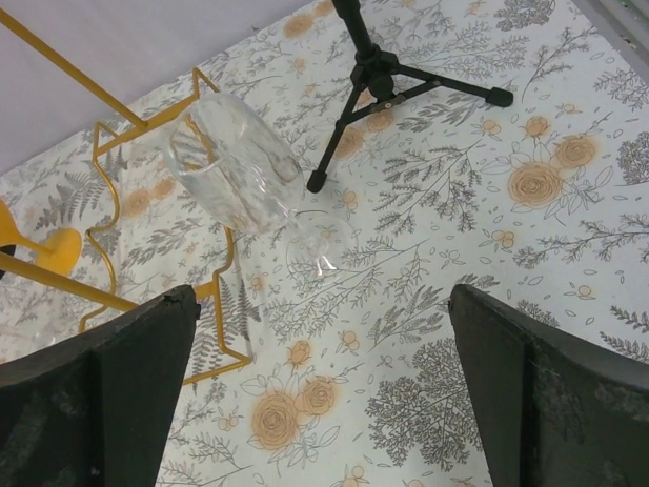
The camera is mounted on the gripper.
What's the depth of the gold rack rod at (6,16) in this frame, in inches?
15.2 in
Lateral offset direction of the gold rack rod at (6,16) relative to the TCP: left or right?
left
